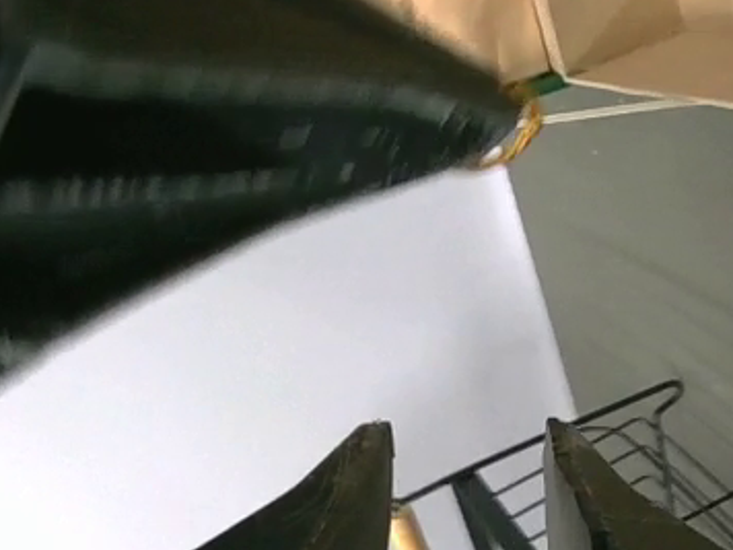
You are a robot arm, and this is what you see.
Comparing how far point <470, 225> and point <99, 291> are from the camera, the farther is point <470, 225>.
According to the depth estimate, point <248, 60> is 9.4 centimeters from the camera.
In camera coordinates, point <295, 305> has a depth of 63.8 centimeters.
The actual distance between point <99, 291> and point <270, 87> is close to 4.9 centimeters.
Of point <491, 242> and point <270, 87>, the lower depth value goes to point <270, 87>.
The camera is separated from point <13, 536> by 63.0 centimeters.
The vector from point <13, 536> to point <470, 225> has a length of 42.8 centimeters.
